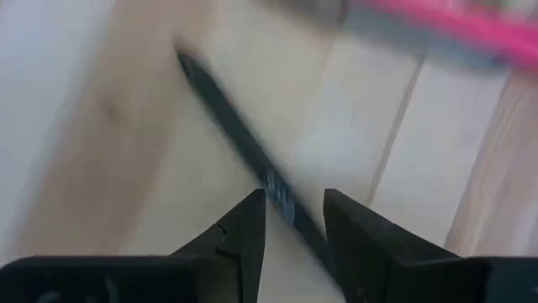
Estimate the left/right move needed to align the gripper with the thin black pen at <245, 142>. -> My estimate is 2.1 centimetres left.
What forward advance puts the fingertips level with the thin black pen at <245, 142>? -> 1.5 centimetres along the approach axis.
